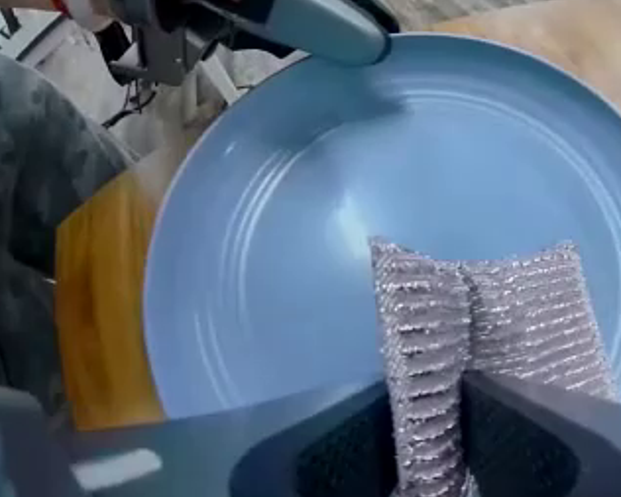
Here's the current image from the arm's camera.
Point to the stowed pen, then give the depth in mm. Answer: no stowed pen in this image
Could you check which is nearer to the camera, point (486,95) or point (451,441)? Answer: point (451,441)
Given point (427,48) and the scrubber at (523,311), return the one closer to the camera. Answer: scrubber at (523,311)
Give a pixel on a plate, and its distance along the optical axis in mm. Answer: (299,215), 162 millimeters
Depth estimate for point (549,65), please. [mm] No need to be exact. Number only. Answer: 100
